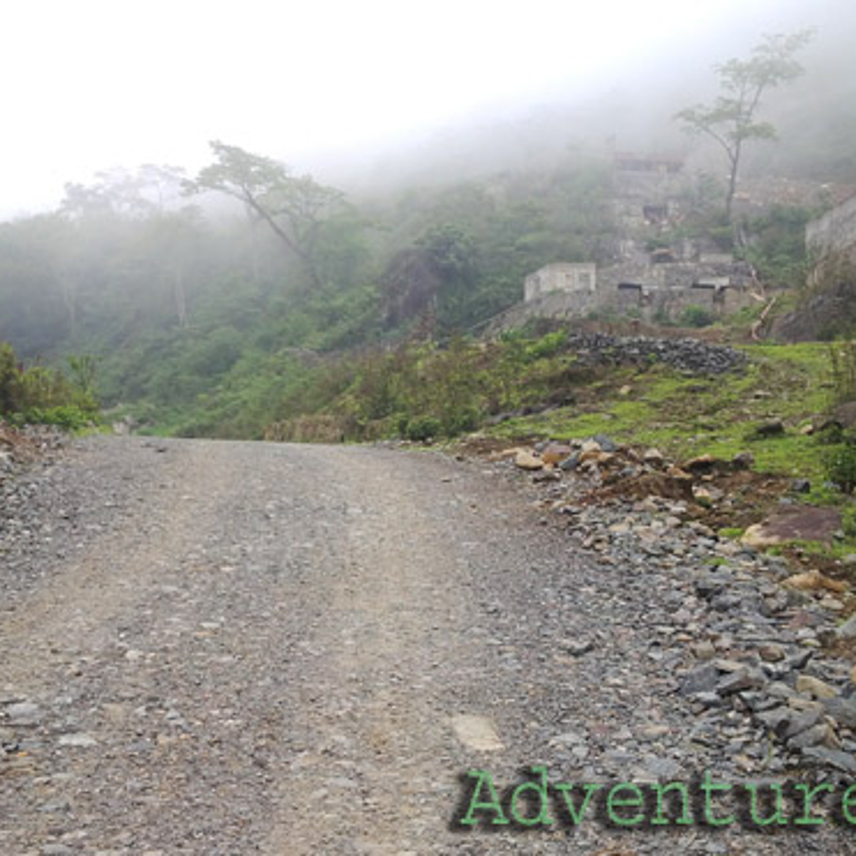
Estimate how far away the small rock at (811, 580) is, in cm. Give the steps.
Edges: (784, 579), (847, 587)
Real span ≈ 39.3 cm
Span in the image = √((847 − 784)² + (587 − 579)²) = 64 px
Focal length ≈ 870 px
Distance from the camera = focal length × real span / span in the image = 870 × 39.3 / 64 = 534.2 cm
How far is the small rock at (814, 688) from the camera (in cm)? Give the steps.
Edges: (797, 676), (835, 697)
Real span ≈ 20.5 cm
Span in the image = √((835 − 797)² + (697 − 676)²) = 43 px
Distance from the camera = focal length × real span / span in the image = 870 × 20.5 / 43 = 414.8 cm
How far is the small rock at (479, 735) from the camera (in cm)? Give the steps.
Edges: (448, 720), (504, 747)
Real span ≈ 28.4 cm
Span in the image = √((504 − 448)² + (747 − 720)²) = 62 px
Distance from the camera = focal length × real span / span in the image = 870 × 28.4 / 62 = 398.5 cm
